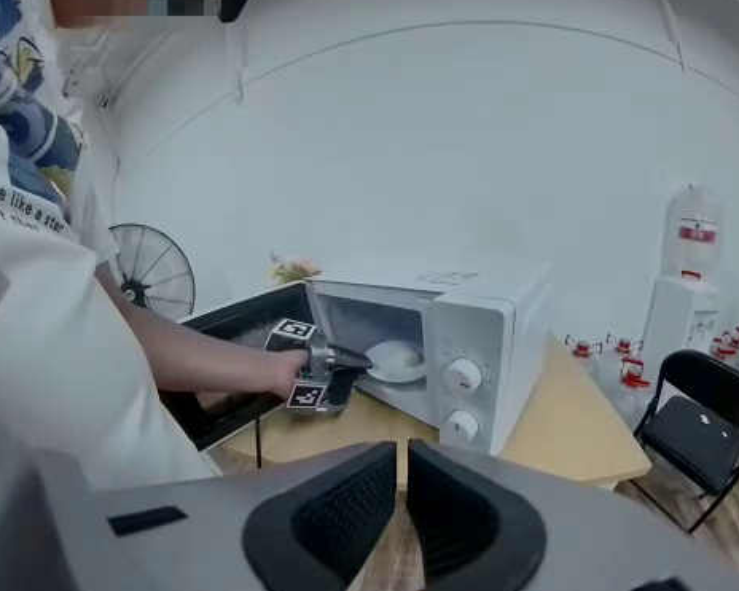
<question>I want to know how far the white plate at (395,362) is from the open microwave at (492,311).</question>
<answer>Estimated: 32.2 cm.</answer>
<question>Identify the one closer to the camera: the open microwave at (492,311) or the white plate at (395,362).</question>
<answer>The nearer one is the open microwave.</answer>
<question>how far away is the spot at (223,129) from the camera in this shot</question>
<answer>Roughly 126.7 cm.</answer>
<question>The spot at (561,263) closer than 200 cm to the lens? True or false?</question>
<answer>true</answer>
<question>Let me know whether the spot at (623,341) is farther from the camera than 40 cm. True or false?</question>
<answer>true</answer>
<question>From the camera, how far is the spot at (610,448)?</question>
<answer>It's roughly 22.0 cm from the lens.</answer>
